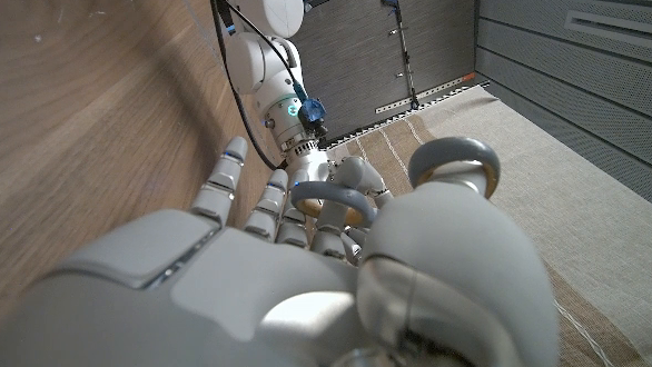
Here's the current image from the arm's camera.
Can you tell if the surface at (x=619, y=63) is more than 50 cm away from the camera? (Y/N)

Y

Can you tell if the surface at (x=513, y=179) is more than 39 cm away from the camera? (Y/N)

Y

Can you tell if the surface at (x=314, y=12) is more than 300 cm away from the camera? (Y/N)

N

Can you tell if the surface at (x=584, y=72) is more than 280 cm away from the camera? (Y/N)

N

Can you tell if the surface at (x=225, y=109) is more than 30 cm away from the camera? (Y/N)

Y

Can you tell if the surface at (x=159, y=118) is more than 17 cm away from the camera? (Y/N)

Y

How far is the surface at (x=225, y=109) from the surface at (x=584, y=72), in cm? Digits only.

178.2

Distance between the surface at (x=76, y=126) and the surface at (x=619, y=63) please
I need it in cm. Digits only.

184.6

